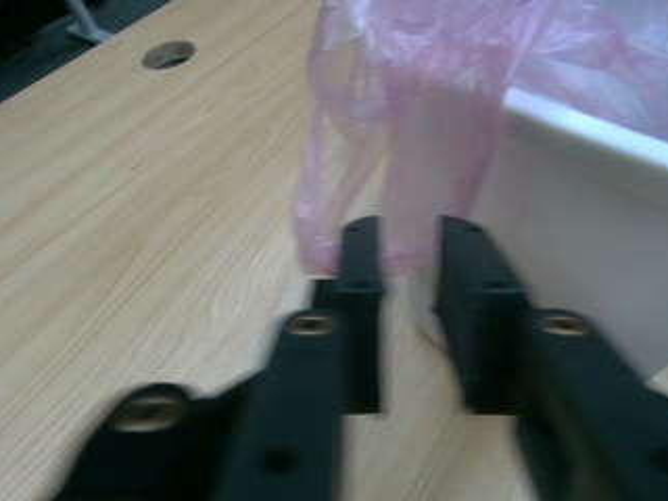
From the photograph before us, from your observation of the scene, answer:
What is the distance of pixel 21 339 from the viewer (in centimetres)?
26.2

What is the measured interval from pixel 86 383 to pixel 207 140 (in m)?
0.185

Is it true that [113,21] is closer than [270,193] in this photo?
No

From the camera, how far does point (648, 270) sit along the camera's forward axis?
120 mm

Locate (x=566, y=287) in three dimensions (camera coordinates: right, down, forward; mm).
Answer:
(73, 11, 136)

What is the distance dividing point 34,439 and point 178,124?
0.770 feet

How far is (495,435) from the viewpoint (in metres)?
0.191

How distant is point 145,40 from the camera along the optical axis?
458mm

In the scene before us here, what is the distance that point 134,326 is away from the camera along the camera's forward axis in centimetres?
25.6

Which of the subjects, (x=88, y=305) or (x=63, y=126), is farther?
(x=63, y=126)

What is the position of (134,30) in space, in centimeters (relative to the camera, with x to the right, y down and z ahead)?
(-20.1, -22.3, 47.6)

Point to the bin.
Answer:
[652,228]

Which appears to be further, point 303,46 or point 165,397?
point 303,46

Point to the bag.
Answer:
(406,157)

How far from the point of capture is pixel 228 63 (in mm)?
409

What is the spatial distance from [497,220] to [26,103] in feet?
1.439

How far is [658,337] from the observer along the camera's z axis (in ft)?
0.433

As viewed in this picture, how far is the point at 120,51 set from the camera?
451 millimetres

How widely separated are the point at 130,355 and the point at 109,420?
0.655ft
